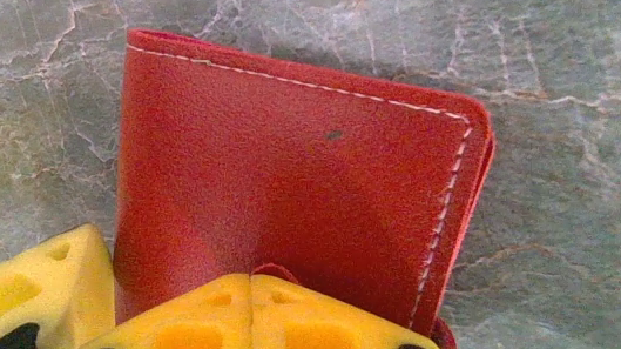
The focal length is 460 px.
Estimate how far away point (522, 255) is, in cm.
8.4
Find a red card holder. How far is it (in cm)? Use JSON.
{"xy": [336, 178], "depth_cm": 8.5}
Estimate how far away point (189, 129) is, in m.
0.093
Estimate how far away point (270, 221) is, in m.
0.091
